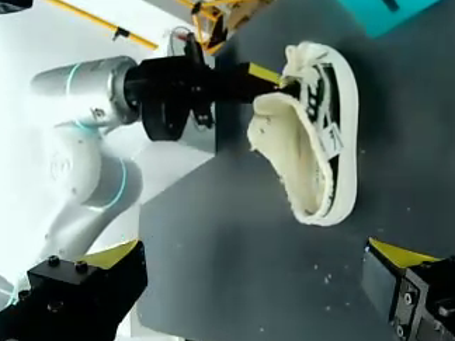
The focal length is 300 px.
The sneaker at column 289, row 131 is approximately 13.8 cm in width.
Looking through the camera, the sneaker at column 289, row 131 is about 36.9 cm away.
